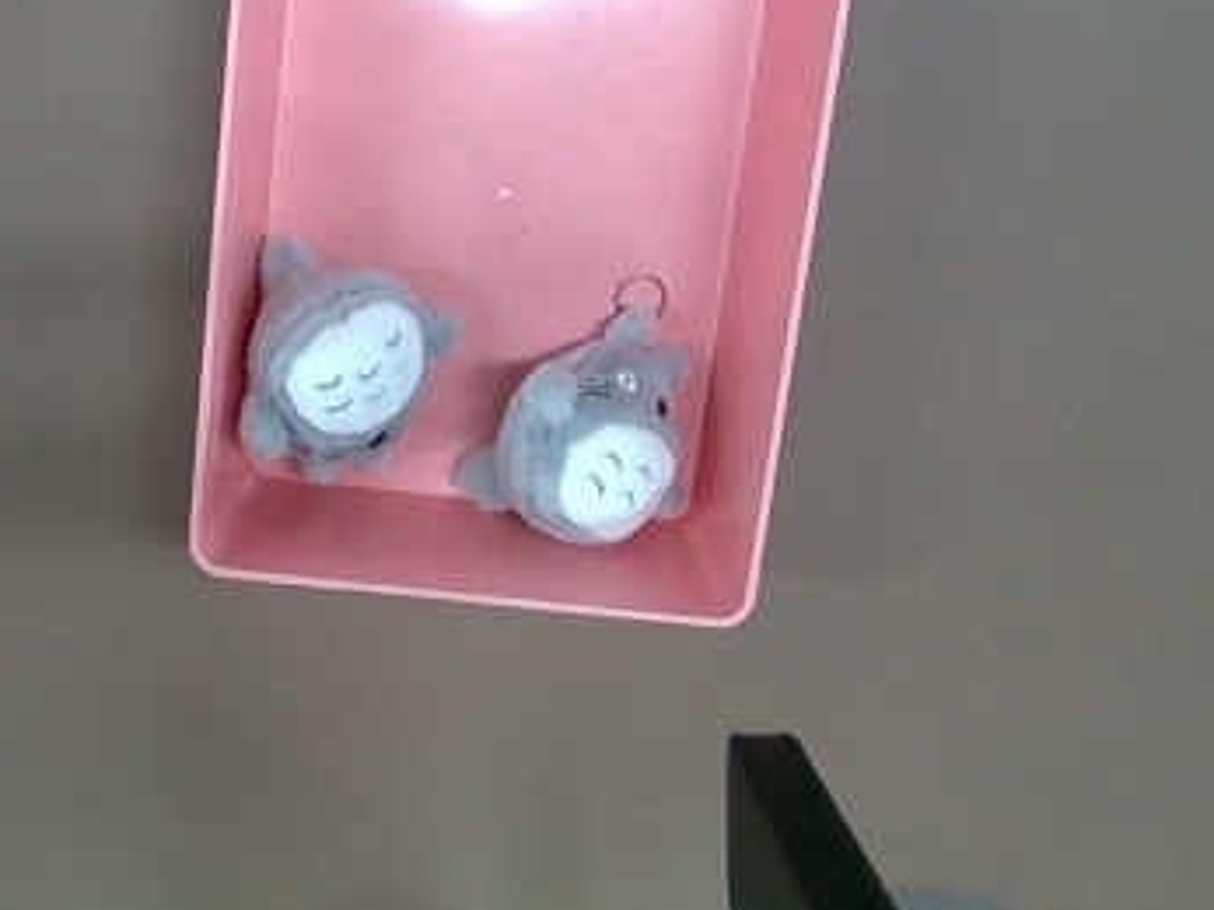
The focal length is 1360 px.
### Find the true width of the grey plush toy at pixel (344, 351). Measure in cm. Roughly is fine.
8 cm

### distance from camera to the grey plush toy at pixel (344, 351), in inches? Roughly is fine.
23 in

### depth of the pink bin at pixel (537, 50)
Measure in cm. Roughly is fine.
63 cm

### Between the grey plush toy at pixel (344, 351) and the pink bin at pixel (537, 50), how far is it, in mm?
167 mm

